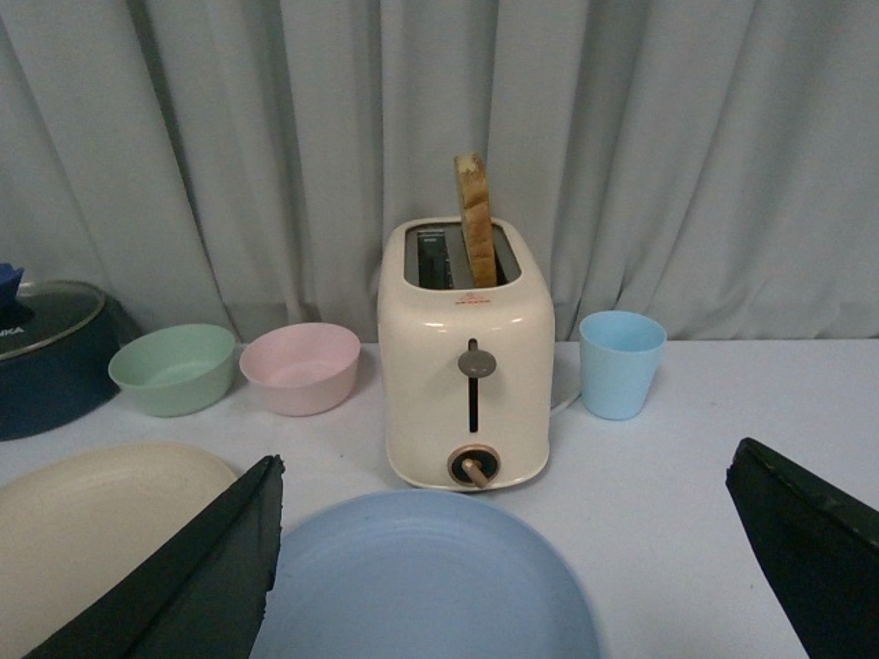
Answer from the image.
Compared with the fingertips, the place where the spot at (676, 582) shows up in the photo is lower.
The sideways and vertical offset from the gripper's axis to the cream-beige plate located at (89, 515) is 281 millimeters to the left and 262 millimeters down.
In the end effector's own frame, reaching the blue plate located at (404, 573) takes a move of 33 millimeters to the left, 254 millimeters down and 163 millimeters forward.
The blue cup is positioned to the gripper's right.
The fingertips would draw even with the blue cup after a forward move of 329 millimeters.
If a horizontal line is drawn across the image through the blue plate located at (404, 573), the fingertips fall above it.
